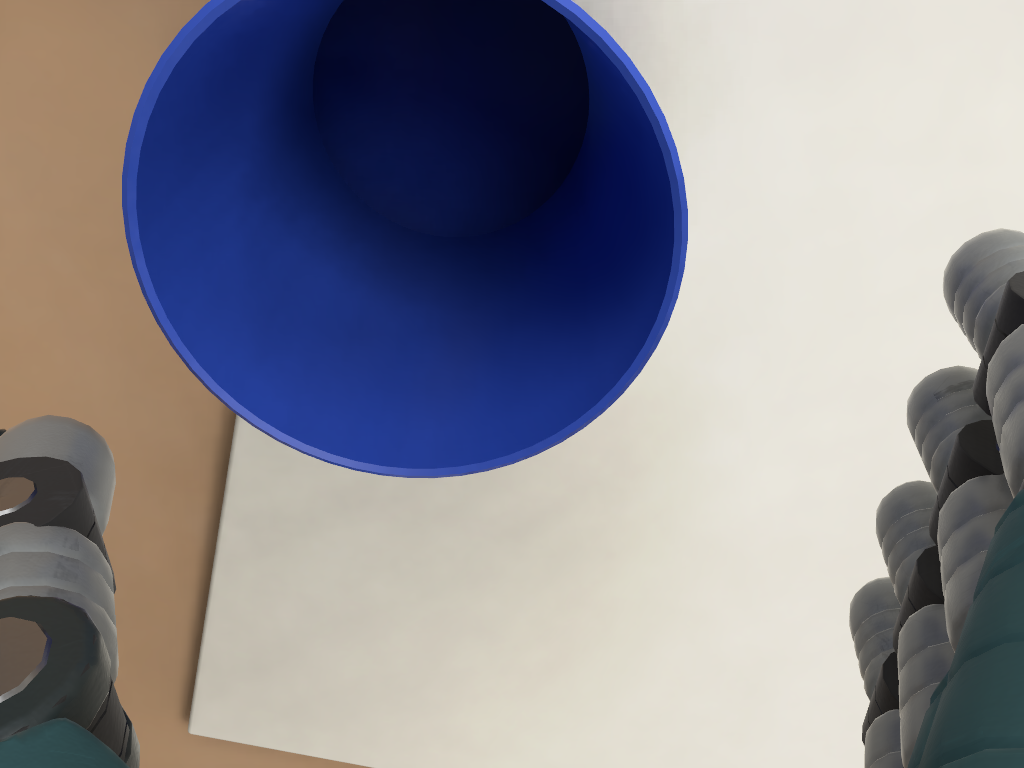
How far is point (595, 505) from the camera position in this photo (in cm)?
29.0

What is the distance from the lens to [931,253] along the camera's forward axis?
0.243 meters

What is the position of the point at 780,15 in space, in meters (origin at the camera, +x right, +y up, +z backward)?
(0.067, 0.093, -0.211)

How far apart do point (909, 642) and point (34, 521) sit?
0.123 m

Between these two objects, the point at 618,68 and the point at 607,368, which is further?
the point at 607,368

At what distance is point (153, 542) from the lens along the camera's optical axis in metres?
0.308

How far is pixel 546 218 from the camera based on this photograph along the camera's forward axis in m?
0.218

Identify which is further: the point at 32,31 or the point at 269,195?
the point at 32,31

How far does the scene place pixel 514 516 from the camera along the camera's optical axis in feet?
0.960

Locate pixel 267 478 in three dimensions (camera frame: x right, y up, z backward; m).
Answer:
(-0.083, -0.032, -0.285)

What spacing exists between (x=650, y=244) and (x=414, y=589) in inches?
8.04

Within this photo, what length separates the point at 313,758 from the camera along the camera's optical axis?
14.58 inches

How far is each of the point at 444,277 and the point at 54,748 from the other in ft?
0.475

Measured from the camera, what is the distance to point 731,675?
33.3 centimetres

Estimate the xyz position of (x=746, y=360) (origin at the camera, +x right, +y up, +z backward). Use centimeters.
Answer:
(7.3, 0.7, -26.1)

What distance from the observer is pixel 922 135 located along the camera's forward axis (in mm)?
226

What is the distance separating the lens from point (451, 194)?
226 mm

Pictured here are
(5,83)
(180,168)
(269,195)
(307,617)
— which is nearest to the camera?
(180,168)

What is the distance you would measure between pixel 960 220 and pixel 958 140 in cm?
2.3

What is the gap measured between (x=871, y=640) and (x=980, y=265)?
0.070 metres

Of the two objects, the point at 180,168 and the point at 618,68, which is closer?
the point at 618,68

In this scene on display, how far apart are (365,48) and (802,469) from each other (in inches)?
7.45

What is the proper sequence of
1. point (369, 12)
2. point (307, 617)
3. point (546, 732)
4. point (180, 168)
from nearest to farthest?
point (180, 168) → point (369, 12) → point (307, 617) → point (546, 732)
